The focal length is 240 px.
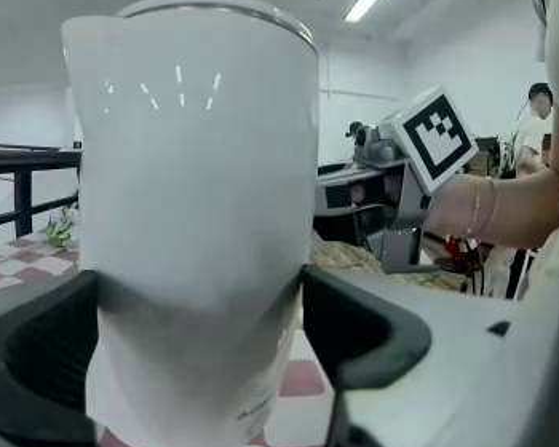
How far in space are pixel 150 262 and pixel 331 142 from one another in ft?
12.792

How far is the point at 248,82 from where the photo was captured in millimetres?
79

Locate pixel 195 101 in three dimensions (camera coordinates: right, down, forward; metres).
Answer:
(-0.028, -0.043, 0.073)

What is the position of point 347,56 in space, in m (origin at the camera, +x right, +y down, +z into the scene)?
(1.243, -2.519, 3.340)

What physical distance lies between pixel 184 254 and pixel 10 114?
5597mm

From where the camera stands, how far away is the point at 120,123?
71mm

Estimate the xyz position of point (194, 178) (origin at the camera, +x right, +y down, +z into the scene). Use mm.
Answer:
(-30, -16, 81)

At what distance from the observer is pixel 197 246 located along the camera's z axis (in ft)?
0.292

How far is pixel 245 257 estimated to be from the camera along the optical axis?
0.100 metres

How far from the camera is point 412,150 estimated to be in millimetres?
186

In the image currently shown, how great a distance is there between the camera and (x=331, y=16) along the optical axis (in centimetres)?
307.5

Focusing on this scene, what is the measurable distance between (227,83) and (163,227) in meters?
0.059

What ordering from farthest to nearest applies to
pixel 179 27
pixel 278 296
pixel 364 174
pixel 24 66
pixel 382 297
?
pixel 24 66 > pixel 364 174 > pixel 278 296 > pixel 382 297 > pixel 179 27

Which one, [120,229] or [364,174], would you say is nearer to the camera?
[120,229]

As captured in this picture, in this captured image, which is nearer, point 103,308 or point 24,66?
point 103,308

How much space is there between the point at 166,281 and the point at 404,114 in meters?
0.202

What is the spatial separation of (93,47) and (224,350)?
0.150 m

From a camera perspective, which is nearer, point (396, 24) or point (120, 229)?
point (120, 229)

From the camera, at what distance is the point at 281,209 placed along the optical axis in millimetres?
104

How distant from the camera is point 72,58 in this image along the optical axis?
6.1 cm

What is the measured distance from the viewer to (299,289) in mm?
128

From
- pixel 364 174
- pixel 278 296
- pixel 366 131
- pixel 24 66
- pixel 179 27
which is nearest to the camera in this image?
pixel 179 27

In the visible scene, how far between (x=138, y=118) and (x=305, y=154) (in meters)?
0.072
